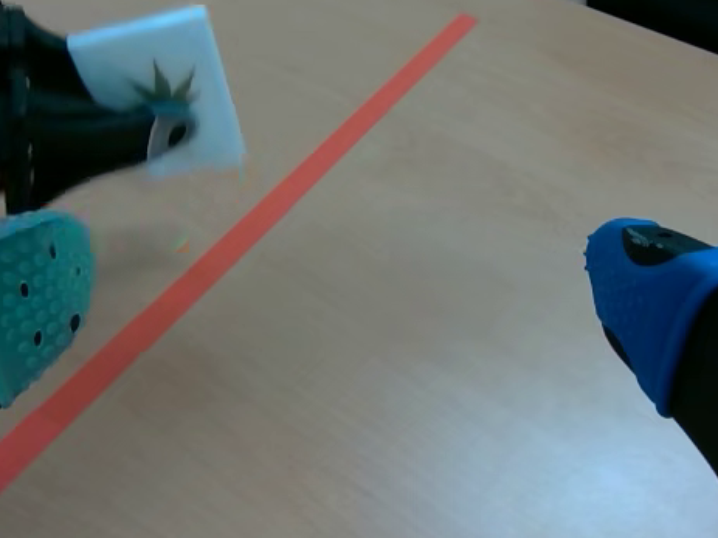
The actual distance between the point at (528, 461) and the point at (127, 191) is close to 306 mm.
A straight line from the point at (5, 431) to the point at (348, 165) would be 262 mm long.
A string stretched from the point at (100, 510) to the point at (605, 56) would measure 525 mm.
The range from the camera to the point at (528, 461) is 325 mm.
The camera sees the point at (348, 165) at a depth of 443 mm.
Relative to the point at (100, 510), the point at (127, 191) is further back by 115 mm.
